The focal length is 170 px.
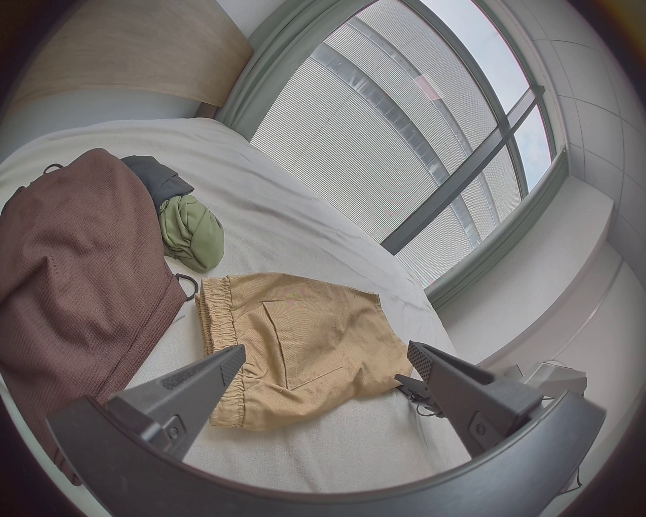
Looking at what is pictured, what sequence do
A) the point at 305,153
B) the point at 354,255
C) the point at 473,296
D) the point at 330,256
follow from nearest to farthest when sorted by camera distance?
the point at 330,256 < the point at 354,255 < the point at 305,153 < the point at 473,296

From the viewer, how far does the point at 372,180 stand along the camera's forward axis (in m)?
1.191

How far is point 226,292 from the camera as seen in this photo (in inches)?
7.22

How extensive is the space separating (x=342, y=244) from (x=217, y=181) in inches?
19.37

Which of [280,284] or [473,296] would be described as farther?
[473,296]

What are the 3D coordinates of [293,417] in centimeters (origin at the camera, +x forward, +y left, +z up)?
(13.6, 3.0, -16.0)

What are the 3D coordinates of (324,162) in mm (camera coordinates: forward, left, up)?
(1087, -8, 653)

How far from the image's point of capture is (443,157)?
3.576 feet

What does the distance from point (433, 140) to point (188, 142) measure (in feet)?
4.887

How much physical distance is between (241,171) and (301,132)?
27.34 inches

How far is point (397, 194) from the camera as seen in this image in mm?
1270

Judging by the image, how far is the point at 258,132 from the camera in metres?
0.923

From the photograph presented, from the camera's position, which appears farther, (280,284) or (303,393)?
(280,284)

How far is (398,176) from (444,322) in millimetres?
1637

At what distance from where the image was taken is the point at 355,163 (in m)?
1.108

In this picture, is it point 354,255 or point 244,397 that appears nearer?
point 244,397

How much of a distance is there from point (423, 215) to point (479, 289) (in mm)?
1150

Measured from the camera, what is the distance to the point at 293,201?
2.138 ft

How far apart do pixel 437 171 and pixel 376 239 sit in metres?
0.782

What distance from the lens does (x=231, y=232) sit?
313 mm

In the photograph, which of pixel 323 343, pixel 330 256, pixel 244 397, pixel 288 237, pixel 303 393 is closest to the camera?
pixel 244 397

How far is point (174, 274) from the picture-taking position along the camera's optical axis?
186mm

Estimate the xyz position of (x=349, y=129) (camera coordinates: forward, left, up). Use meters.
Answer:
(0.970, -0.170, 0.843)
